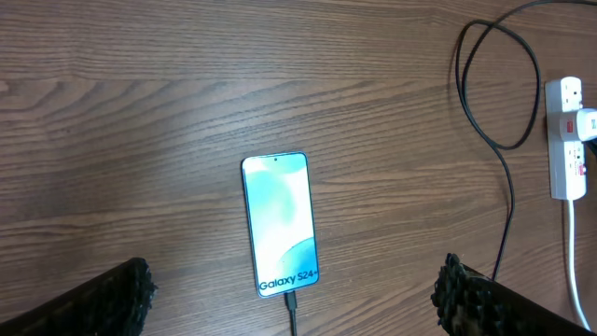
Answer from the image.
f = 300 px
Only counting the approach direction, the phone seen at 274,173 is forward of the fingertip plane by 0.230 m.
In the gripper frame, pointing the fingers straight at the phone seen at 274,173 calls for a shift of 0.027 m left and 0.081 m down.
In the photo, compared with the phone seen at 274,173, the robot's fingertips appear lower.
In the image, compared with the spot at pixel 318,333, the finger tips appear higher.
